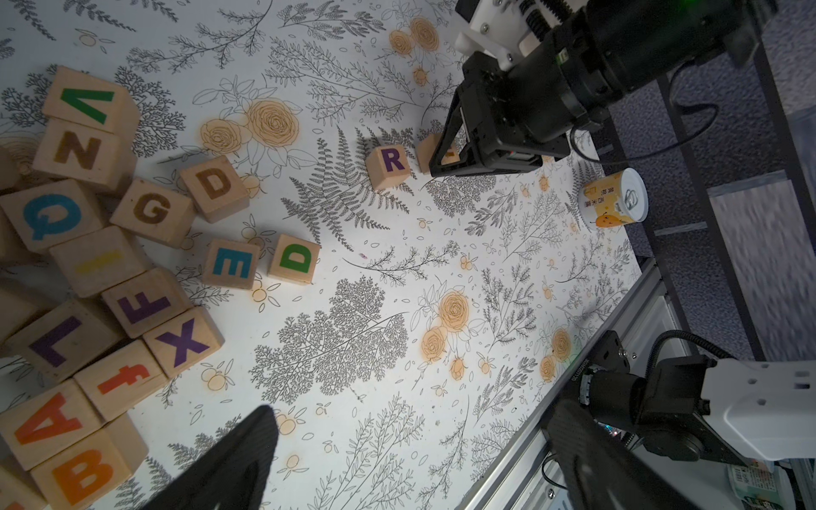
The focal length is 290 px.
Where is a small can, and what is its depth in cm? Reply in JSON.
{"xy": [613, 200], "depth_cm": 40.7}
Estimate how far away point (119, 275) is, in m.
0.163
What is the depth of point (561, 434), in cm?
8.6
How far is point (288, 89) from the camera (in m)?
0.254
